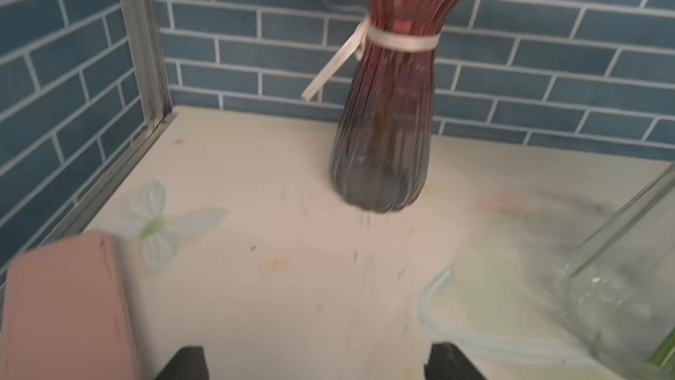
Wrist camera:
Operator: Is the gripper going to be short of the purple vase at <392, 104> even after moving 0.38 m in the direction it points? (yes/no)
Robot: No.
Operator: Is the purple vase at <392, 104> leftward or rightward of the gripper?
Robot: Right.
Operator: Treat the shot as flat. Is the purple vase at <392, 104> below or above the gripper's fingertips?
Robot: Above.
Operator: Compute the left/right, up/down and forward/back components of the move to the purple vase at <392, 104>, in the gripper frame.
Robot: Right: 0.069 m, down: 0.032 m, forward: 0.243 m.
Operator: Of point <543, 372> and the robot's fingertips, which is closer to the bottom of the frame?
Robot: Point <543, 372>.
